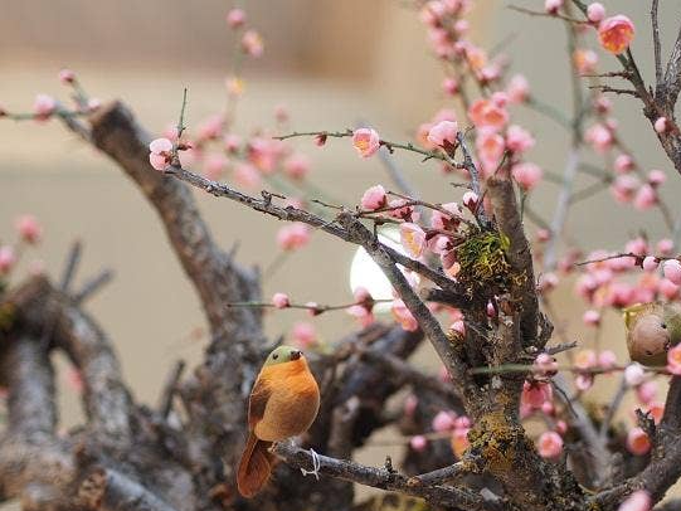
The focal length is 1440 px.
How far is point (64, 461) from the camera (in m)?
0.870
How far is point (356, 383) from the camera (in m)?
0.872
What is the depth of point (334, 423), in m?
0.830
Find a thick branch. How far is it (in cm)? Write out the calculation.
Position in the image: (180, 225)
Edge pixels: (105, 107), (258, 339)
Apparent size = √((258 − 105)² + (339 − 107)²) = 278 px
Actual size ≈ 16.7 cm
Distance from the camera = focal length × actual size / apparent size = 1440 × 16.7 / 278 = 86.5 cm
